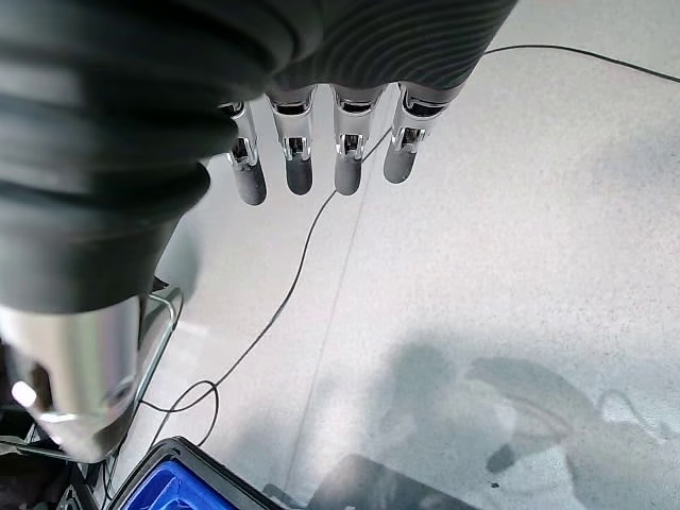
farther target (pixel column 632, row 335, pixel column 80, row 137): Pixel column 632, row 335.
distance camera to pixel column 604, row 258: 516 mm.
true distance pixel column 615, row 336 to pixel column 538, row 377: 115 mm.
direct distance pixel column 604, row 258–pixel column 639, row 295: 72 mm.
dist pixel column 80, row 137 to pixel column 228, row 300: 1015 mm.
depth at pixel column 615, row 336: 464 mm.
